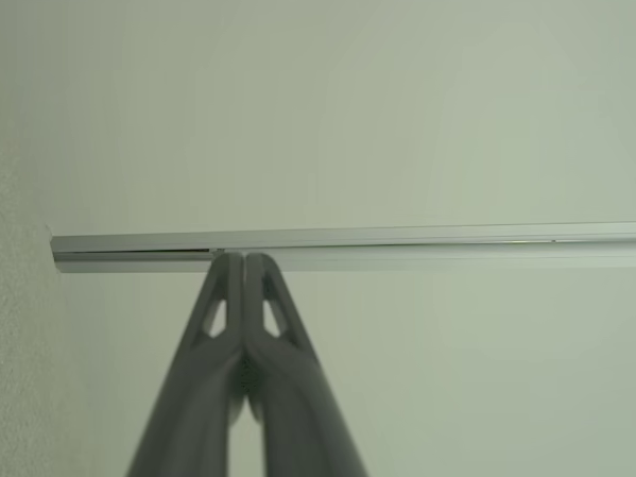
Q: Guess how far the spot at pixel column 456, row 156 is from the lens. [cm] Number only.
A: 72.6
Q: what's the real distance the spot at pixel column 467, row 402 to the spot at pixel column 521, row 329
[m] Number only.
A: 0.139
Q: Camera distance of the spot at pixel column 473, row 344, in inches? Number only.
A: 31.6
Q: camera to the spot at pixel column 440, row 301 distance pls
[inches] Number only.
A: 31.1
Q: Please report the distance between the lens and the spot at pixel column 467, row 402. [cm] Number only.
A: 83.2
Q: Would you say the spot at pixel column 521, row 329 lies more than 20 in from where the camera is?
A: yes
